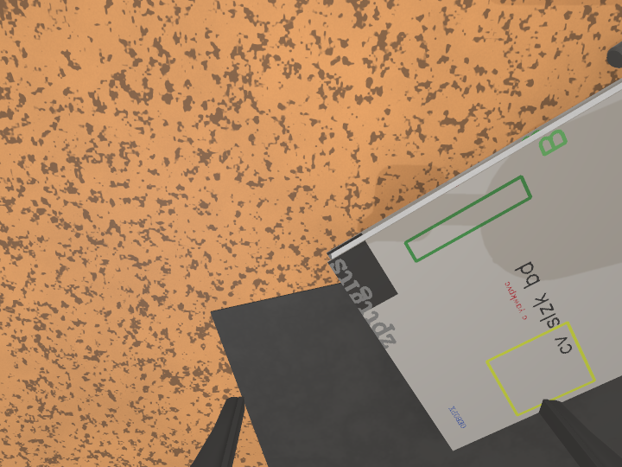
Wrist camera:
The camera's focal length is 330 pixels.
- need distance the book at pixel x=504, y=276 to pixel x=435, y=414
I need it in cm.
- 8.8 cm
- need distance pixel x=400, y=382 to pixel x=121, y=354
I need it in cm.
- 16.6 cm
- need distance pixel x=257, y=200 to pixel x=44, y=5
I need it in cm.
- 12.2 cm
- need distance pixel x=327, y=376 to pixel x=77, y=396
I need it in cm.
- 15.4 cm
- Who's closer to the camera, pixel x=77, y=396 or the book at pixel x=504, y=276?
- the book at pixel x=504, y=276
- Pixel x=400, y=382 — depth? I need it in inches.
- 7.8 in
